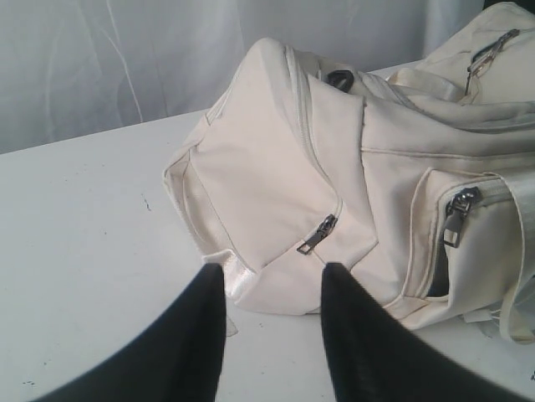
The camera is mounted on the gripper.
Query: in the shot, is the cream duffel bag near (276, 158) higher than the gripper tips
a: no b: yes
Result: b
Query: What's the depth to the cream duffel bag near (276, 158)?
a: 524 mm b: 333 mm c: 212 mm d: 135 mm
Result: b
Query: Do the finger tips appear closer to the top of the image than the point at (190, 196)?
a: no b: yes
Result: a
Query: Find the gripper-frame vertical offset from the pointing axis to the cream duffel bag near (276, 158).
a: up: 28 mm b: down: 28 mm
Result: b
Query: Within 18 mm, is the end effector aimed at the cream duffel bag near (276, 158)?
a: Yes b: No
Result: b
